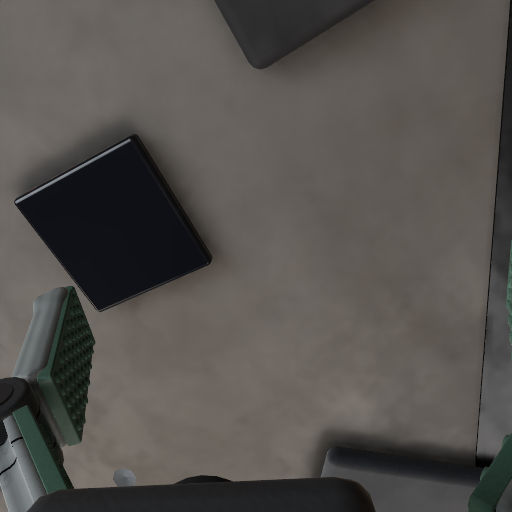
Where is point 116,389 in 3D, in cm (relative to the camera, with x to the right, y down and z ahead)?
(-10.6, 10.2, 36.3)

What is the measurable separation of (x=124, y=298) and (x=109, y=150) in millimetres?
98

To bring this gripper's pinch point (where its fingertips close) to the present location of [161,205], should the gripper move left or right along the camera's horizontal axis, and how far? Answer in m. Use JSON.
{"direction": "left", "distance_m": 0.065}

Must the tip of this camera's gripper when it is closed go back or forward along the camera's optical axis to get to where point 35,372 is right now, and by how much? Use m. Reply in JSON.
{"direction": "back", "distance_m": 0.038}

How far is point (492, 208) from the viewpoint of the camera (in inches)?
10.87

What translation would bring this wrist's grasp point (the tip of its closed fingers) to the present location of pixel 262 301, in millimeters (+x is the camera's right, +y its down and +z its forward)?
(-5, 18, 159)

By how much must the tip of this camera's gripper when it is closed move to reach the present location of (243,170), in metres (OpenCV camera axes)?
(-0.017, -0.062, 0.119)

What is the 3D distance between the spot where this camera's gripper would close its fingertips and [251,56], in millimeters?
136

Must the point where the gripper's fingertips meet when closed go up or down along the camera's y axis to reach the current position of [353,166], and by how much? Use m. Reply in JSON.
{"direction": "up", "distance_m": 0.063}

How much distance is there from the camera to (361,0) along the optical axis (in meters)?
0.220

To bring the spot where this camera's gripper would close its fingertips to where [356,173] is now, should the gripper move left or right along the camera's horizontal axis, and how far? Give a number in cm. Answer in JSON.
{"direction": "right", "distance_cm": 4.8}

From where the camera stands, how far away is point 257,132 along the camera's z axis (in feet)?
0.873

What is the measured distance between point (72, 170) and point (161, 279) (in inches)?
3.31

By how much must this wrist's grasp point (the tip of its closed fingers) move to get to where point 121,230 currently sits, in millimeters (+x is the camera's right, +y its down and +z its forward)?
(-91, -28, 132)

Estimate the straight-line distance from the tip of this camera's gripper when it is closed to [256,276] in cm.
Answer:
15.1

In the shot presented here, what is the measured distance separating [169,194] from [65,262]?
0.085m

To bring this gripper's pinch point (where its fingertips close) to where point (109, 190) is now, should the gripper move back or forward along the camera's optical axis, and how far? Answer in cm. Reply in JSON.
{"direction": "forward", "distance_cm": 12.0}

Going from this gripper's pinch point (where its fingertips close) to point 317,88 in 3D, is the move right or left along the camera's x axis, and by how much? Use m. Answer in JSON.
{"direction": "right", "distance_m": 0.023}

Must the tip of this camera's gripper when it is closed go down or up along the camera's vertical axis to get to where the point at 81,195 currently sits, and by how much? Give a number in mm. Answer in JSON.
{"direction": "up", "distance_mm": 48}

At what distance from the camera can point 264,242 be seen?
29.7 cm
